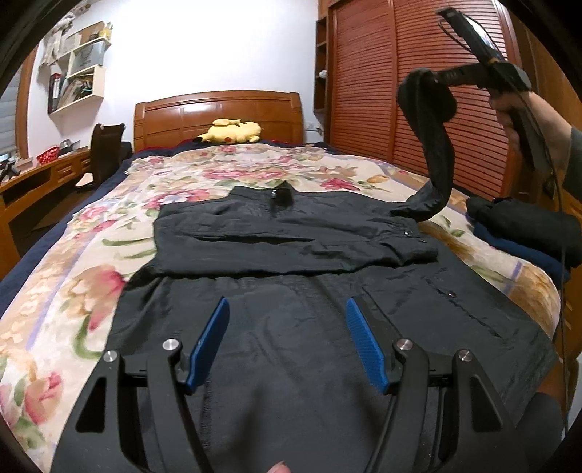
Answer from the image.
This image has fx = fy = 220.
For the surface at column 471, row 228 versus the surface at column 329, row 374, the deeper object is the surface at column 471, row 228.
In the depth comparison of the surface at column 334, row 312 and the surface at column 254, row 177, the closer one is the surface at column 334, row 312.
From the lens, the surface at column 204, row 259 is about 30.7 cm away.
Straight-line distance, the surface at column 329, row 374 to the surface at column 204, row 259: 23.2 cm.
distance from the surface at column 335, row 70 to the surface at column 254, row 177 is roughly 128.2 cm
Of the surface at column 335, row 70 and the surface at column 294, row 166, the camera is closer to the surface at column 294, row 166.
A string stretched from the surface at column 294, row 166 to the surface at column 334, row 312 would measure 91.4 cm.
